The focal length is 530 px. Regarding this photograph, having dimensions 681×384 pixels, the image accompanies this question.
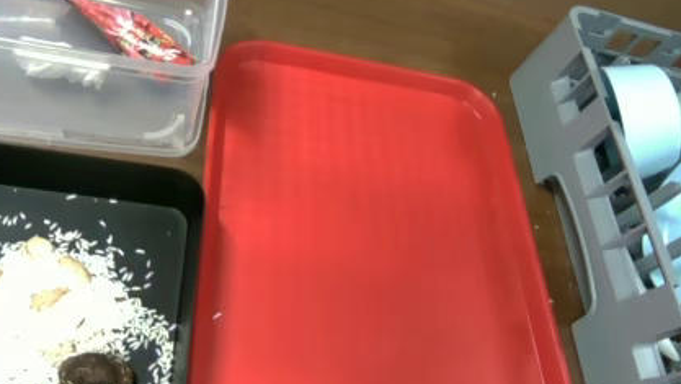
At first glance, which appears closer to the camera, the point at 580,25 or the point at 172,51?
the point at 172,51

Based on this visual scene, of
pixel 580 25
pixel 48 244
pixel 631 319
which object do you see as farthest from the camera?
pixel 580 25

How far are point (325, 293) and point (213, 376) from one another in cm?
10.7

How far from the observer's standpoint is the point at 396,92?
0.56 m

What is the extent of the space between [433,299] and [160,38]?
338 millimetres

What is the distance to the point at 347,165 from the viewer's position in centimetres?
48.7

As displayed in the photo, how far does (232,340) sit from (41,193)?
17.9cm

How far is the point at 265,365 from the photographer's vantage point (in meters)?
0.37

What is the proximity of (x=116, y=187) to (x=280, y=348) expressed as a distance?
17.1 centimetres

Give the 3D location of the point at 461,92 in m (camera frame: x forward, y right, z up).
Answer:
(0.579, 0.128, 0.105)

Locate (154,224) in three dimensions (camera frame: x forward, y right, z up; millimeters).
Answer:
(398, -142, -25)

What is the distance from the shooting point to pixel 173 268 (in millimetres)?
383

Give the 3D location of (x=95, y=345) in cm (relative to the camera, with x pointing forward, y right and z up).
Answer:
(33.5, -16.2, -10.1)

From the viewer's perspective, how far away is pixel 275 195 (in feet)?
1.46

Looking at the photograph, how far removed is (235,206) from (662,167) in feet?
1.26

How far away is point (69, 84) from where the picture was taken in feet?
1.20

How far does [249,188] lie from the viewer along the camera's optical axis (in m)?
0.44

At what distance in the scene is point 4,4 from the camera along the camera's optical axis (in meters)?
0.47

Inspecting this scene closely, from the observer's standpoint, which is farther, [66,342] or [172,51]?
[172,51]

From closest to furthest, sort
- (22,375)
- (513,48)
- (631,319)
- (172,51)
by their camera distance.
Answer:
(22,375), (631,319), (172,51), (513,48)

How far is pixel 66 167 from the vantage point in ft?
1.22

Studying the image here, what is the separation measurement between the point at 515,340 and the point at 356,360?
14.3 cm

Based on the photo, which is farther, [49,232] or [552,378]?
[552,378]
